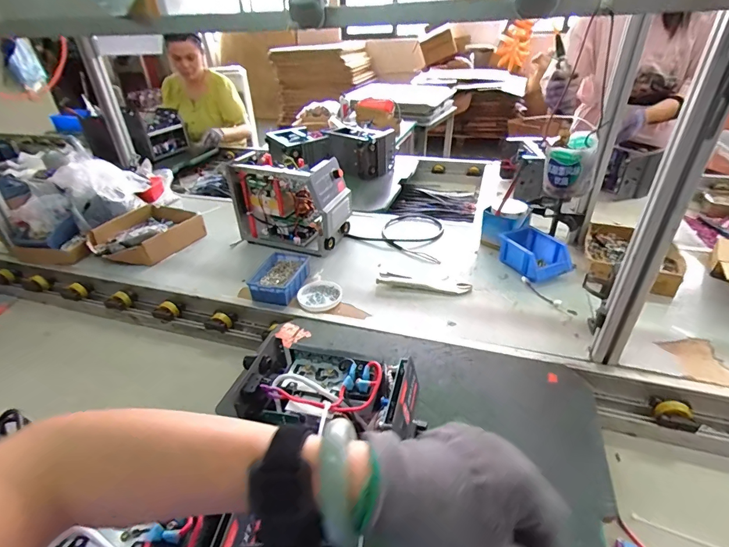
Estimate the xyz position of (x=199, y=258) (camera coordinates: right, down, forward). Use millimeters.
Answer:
(-478, -45, 1133)

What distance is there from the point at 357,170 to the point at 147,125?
3.109 ft

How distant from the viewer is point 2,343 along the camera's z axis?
97.6cm

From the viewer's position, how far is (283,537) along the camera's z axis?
223 mm

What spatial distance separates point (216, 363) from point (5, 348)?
0.572 metres

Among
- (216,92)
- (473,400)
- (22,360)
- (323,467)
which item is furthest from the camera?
(216,92)

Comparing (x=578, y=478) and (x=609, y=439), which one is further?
(x=609, y=439)

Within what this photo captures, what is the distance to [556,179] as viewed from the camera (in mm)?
523

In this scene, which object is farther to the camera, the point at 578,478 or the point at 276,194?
the point at 276,194

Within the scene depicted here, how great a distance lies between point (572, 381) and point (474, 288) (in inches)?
12.06

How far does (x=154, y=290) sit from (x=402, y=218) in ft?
2.411

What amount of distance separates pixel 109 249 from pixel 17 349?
31.9 centimetres

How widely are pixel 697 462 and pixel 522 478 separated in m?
0.624

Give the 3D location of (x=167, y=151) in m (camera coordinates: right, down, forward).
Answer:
(-0.929, -0.579, 1.852)

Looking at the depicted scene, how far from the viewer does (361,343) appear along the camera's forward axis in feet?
2.494

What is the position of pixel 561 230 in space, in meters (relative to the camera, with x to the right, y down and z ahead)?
(0.550, -0.121, 1.097)

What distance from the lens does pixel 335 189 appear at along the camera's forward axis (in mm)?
1018

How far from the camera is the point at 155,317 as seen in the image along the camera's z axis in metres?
0.951

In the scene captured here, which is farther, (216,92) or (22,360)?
(216,92)

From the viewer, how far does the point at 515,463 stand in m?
0.244

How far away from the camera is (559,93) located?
1.175m

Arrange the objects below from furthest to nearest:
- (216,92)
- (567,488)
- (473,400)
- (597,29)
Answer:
(216,92)
(597,29)
(473,400)
(567,488)

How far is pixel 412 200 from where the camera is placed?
1.487 meters
